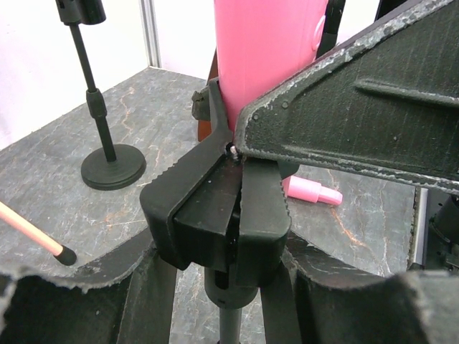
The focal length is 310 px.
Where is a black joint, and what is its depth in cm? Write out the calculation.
Location: (96, 104)
Endpoints: (93, 91), (100, 117)
Span in pixels = √((100 − 93)² + (117 − 91)²) = 27 px
True span ≈ 3.9 cm
Distance from the camera = focal length × true span ÷ span in pixels = 310 × 3.9 ÷ 27 = 44.8 cm
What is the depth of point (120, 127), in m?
0.640
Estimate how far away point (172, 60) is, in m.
0.876
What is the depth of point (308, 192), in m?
0.472
